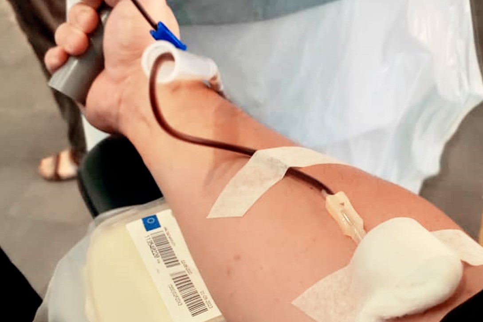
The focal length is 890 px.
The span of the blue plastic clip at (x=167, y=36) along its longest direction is 1.2 in.
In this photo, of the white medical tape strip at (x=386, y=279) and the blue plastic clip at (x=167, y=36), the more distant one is the blue plastic clip.
